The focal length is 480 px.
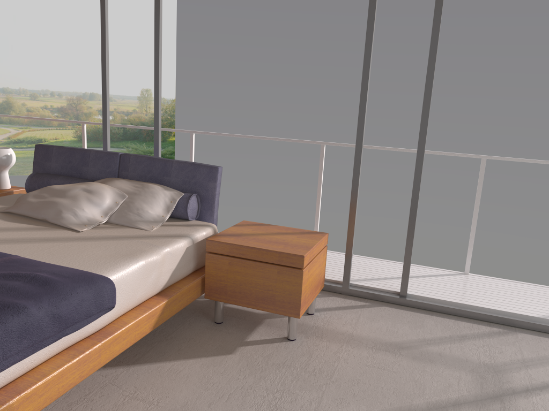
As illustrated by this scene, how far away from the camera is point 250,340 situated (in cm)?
285

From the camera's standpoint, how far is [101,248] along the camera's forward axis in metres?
2.59

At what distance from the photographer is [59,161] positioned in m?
3.80

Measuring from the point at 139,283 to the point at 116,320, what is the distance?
21cm

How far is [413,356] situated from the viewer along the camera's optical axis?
2776 millimetres

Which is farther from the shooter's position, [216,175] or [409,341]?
[216,175]

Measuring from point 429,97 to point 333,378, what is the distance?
1.92m

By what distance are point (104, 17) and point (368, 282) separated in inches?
120

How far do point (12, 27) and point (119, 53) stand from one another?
171 inches

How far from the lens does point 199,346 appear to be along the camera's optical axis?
2744mm

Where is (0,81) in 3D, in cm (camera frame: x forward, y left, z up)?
(1967, 1135, 513)

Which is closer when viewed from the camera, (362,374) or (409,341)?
(362,374)

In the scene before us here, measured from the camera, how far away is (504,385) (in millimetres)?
2535

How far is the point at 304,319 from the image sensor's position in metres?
3.17

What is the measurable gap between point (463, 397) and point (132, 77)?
73.4 ft

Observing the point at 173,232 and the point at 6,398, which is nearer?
the point at 6,398

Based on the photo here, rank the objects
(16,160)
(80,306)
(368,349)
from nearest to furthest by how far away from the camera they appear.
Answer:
(80,306), (368,349), (16,160)

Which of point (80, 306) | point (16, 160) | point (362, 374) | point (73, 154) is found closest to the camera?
point (80, 306)

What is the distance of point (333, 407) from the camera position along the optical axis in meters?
2.26

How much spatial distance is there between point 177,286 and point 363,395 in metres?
1.20

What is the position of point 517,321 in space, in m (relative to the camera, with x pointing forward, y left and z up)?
(3.22, -1.65, -0.79)

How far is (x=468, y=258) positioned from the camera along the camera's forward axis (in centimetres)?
400

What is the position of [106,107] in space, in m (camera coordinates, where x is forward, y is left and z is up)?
(4.07, 1.43, 0.84)
